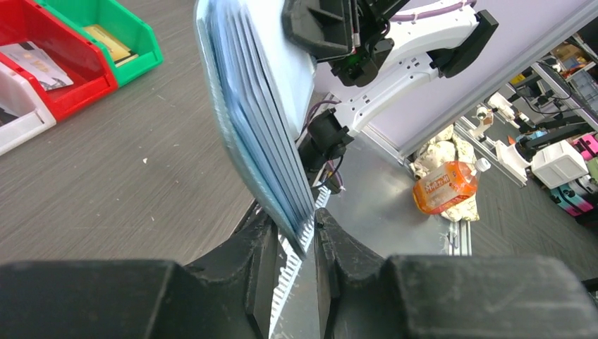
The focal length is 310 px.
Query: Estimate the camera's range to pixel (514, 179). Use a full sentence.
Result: The depth of pixel (514, 179) is 127.3 centimeters.
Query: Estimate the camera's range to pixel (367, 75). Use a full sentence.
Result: The depth of pixel (367, 75) is 37.0 centimeters.
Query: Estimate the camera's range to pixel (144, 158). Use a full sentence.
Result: The depth of pixel (144, 158) is 51.2 centimeters.
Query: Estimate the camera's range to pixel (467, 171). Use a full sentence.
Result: The depth of pixel (467, 171) is 75.1 centimeters.
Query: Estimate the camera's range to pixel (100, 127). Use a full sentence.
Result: The depth of pixel (100, 127) is 50.1 centimeters.
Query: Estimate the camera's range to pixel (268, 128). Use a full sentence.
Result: The depth of pixel (268, 128) is 10.5 centimeters.
